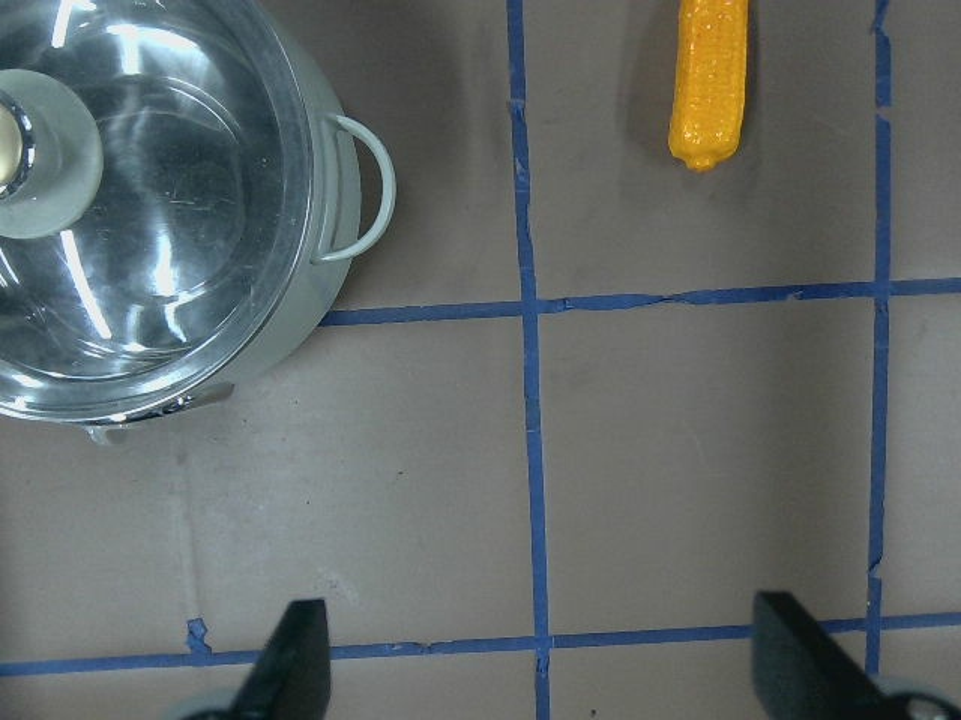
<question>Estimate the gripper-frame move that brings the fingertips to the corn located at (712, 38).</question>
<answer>right: 12.2 cm, then up: 22.5 cm, then forward: 26.9 cm</answer>
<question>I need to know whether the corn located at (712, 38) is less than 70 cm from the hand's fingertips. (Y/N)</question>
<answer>Y</answer>
